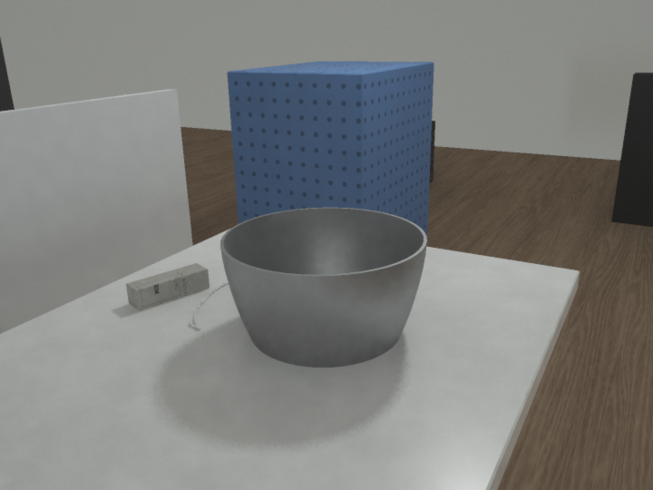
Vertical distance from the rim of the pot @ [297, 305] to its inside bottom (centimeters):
11
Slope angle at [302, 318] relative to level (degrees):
79
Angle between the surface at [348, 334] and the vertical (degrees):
15
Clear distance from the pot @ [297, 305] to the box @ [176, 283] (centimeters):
10
